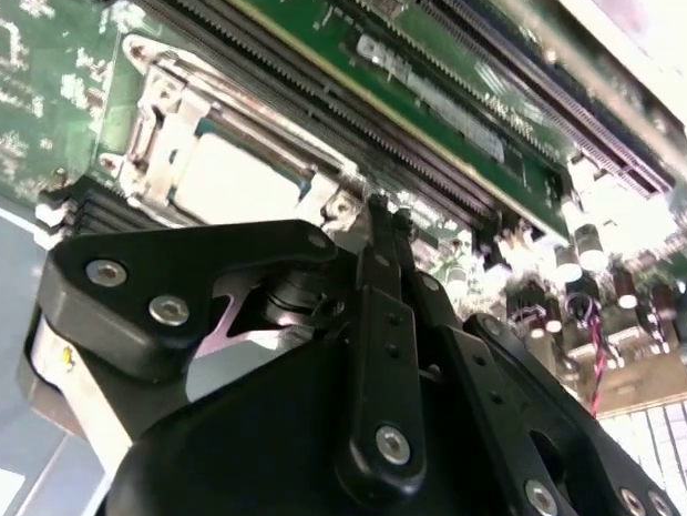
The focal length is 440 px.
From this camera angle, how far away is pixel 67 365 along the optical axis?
74 millimetres

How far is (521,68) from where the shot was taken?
10.7 centimetres

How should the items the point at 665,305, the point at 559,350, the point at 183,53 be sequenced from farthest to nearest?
1. the point at 559,350
2. the point at 665,305
3. the point at 183,53

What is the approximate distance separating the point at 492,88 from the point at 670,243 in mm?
86

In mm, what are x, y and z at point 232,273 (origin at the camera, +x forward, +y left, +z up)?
(91, 23, -3)

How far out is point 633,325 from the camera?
162 millimetres

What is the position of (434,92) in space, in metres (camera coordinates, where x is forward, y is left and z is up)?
(0.113, -0.024, 0.043)

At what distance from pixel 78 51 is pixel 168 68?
3.4 cm

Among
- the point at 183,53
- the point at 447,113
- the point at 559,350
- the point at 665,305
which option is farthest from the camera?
the point at 559,350

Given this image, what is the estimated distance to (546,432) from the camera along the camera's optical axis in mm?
92

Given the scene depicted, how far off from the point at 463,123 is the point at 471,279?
0.084 m

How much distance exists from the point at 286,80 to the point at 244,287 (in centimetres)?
6.9

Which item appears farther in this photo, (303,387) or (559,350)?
(559,350)

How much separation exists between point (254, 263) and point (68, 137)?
12.5 centimetres

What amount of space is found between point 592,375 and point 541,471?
137 millimetres

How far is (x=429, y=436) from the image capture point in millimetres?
76

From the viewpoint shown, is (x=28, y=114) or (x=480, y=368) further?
(x=28, y=114)

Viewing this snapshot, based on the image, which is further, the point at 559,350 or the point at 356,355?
the point at 559,350

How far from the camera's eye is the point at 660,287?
161 millimetres

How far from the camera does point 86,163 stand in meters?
0.178

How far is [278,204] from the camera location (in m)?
0.163

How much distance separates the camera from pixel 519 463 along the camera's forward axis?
68 mm

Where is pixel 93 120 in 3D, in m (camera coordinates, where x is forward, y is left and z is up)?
(0.161, 0.092, 0.051)
